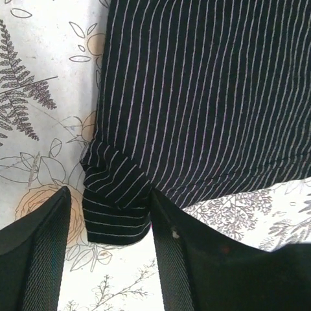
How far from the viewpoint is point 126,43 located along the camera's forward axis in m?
0.15

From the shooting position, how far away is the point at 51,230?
0.10 metres

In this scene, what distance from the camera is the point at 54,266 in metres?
0.10

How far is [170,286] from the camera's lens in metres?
0.10

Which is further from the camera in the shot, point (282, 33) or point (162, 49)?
point (282, 33)

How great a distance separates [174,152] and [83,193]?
0.06 metres

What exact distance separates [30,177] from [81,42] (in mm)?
77

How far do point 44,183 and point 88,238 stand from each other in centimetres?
4.1

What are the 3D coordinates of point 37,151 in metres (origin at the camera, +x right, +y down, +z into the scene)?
(-0.063, -0.002, 0.143)

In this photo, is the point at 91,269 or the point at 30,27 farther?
the point at 91,269

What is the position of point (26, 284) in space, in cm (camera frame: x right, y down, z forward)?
(-3.3, 3.4, 6.8)

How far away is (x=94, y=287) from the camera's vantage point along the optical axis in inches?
6.56

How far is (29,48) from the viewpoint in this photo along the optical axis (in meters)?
0.13

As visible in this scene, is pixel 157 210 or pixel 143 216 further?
pixel 143 216

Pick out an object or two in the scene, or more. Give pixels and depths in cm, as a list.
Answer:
- black underwear (118,208): 15.8 cm

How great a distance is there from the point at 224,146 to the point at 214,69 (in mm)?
46

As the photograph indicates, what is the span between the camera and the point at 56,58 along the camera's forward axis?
0.14 m

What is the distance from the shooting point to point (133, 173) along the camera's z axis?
15.7 cm
